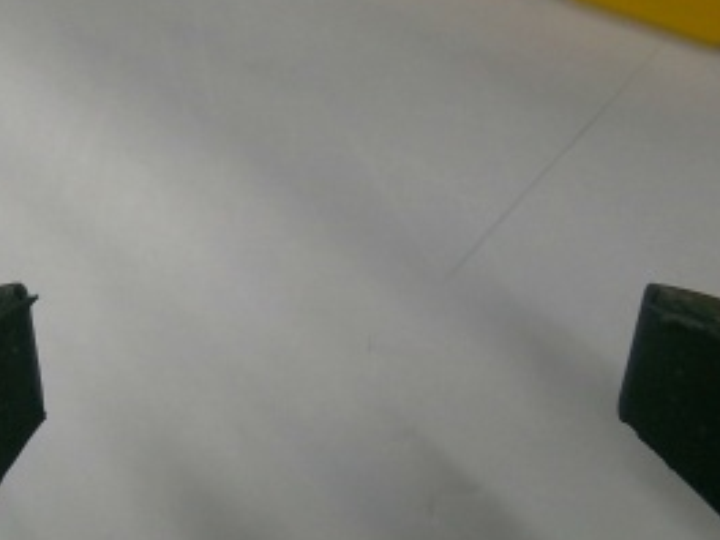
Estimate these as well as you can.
By my estimate, the spot at (290, 184) is 18.0 centimetres from the camera.
A straight line from the spot at (290, 184) to the spot at (181, 39) would be 8.9 centimetres long.
When the spot at (585, 454) and the spot at (323, 113) are compared by distance to the camera, the closer is the spot at (585, 454).
Measured from the camera, the spot at (634, 211) is 17.5 centimetres away.
The depth of the spot at (140, 75) is 20.9 centimetres.
